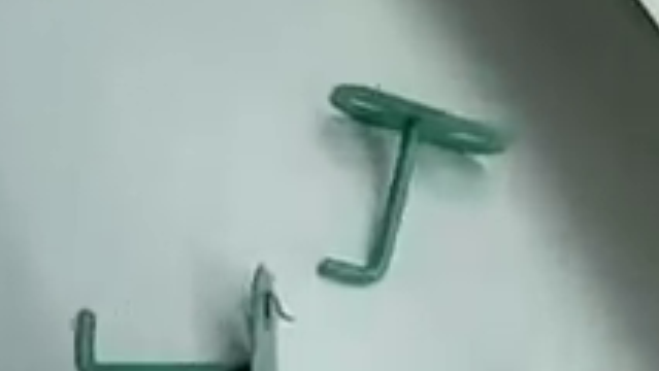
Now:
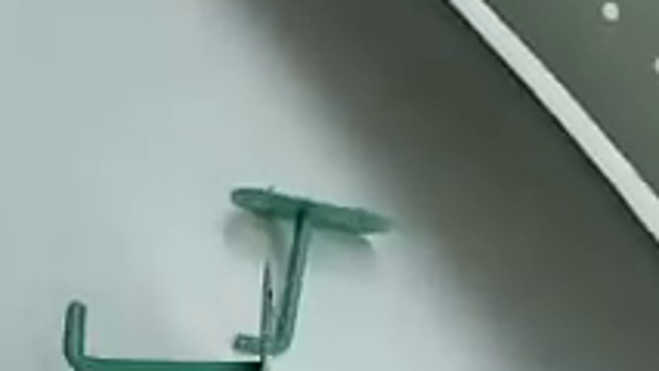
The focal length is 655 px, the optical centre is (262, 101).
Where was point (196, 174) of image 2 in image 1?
[290, 72]
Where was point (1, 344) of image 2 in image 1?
[51, 252]
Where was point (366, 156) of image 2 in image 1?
[471, 60]
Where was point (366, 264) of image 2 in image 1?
[476, 186]
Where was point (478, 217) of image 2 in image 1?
[595, 151]
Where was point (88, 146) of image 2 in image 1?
[168, 33]
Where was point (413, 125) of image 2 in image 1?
[530, 41]
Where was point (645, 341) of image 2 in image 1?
out of view
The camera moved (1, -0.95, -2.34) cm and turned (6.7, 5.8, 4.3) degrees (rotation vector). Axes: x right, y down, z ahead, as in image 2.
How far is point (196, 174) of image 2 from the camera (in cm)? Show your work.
Match in image 1: (290, 72)
Lens distortion: small
Without the rotation = (290, 72) rotated by (-6.7, -5.8, -4.3) degrees = (224, 149)
Disparity in x = 224 − 196 = 28 px
Pixels from centre = 224 − 262 = -38 px
Depth = (focal length × move right − pixels from centre × move ahead) / disparity = (655 × 1 − (-38) × (-2.34)) / 28 = (655 − 88.92) / 28 = 566.08 / 28 = 20.2 cm
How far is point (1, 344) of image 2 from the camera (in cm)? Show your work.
Match in image 1: (51, 252)
Lens distortion: too large to triangulate
Estimated depth ≈ 15.6 cm
